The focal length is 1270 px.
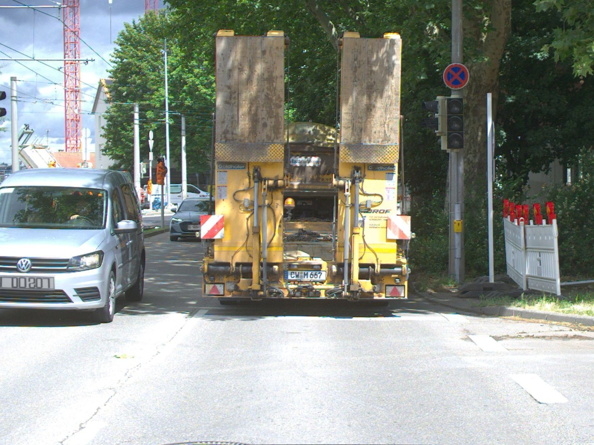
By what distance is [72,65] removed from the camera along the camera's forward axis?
41.3 meters

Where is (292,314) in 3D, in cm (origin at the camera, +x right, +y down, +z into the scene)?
(-6, 114, 1585)

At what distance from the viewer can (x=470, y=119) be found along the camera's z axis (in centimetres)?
2007

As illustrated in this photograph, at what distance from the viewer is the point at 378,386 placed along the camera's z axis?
10089 mm

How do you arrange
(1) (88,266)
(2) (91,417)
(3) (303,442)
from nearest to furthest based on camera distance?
(3) (303,442), (2) (91,417), (1) (88,266)

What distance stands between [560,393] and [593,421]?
1136 millimetres

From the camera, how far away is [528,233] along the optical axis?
1839cm

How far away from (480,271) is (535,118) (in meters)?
5.45

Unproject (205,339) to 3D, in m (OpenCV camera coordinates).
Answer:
(-0.95, 1.20, 13.19)

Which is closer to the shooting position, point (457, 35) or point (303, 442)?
point (303, 442)

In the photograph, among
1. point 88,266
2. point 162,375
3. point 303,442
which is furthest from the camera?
point 88,266

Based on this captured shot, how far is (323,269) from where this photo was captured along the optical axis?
1530 cm

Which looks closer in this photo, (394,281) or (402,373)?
(402,373)

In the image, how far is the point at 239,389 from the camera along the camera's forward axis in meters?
9.91

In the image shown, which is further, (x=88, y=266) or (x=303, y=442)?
(x=88, y=266)

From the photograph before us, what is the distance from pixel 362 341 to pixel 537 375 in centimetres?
277

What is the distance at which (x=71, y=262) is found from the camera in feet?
48.1

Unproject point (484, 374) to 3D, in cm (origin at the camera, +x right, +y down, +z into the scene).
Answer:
(157, 126, 1064)

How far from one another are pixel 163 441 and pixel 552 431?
2.54m

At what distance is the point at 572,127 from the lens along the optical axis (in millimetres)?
27680

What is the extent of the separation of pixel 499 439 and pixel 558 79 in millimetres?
17339

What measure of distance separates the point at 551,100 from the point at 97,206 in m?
11.0

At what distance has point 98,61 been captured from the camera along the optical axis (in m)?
41.2
